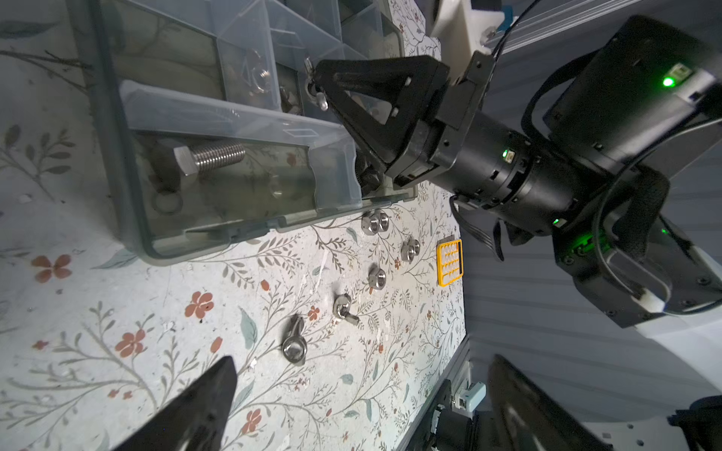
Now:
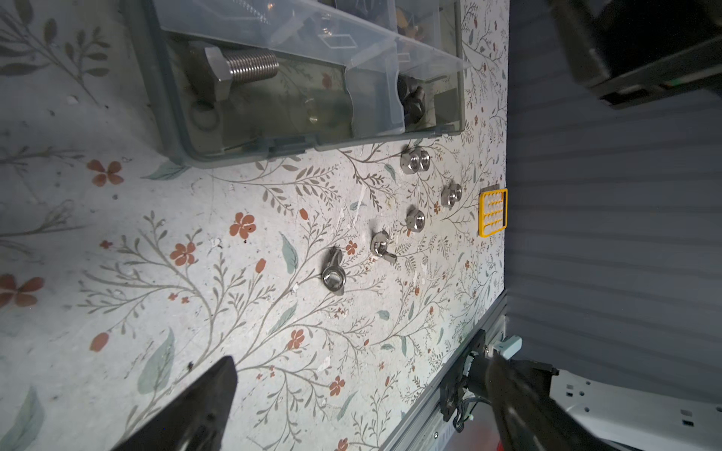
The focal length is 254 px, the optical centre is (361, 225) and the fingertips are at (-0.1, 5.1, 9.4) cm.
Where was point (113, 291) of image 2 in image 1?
[41, 397]
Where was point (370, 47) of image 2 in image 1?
[331, 135]
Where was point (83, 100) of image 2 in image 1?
[38, 197]
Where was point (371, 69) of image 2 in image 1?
[333, 147]
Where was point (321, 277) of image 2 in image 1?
[281, 348]
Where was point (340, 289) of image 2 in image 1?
[300, 359]
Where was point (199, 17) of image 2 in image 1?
[169, 120]
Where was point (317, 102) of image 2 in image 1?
[281, 178]
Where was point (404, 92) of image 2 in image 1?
[363, 166]
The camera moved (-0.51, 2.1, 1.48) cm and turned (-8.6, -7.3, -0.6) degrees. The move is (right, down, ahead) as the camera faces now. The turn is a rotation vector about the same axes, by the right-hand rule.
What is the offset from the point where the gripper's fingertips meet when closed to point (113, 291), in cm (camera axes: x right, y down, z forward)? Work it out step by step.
In image 1: (41, 397)
Lens distortion: small, but non-square pixels can throw off triangulation
Estimated depth ≈ 12.4 cm
Right of the camera ≈ -12.2 cm
Down from the camera ≈ 3.0 cm
From the fingertips = (right, down, depth) - fingertips = (-12.2, 3.0, 12.4) - (-0.1, 5.1, 9.4) = (-12.1, -2.1, 3.0) cm
If I closed now, would that point be between the fingertips? no
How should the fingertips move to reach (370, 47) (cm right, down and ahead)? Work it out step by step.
In image 1: (331, 135)
Lens distortion: small, but non-square pixels can throw off triangulation
Estimated depth ≈ 18.5 cm
Right of the camera ≈ 0.7 cm
Down from the camera ≈ -12.1 cm
From the fingertips = (right, down, depth) - fingertips = (0.7, -12.1, 18.5) - (-0.1, 5.1, 9.4) = (0.8, -17.2, 9.1) cm
If I closed now, would that point be between the fingertips? no
